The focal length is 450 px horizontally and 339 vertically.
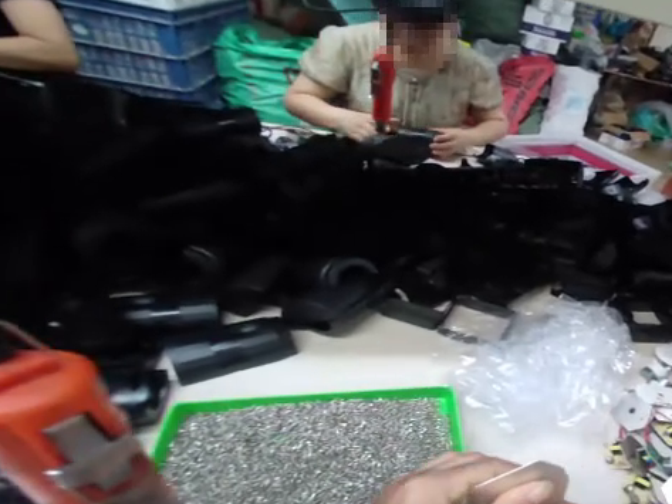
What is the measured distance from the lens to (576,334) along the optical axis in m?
0.456

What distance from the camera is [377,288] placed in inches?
23.87

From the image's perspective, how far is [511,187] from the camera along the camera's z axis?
2.595ft

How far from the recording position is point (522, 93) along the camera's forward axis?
131.56 inches

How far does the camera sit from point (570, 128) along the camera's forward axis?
3.305 metres

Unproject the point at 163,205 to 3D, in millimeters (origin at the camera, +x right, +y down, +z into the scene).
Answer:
(-180, -69, 662)

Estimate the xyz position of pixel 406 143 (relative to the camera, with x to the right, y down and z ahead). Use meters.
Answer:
(0.173, -0.363, 1.200)

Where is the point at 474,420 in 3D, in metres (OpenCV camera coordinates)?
(0.132, 0.233, 0.447)

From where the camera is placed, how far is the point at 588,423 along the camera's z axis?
1.384 feet

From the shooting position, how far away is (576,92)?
3.337 m

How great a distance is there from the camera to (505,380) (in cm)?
47.3

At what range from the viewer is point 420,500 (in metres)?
0.222
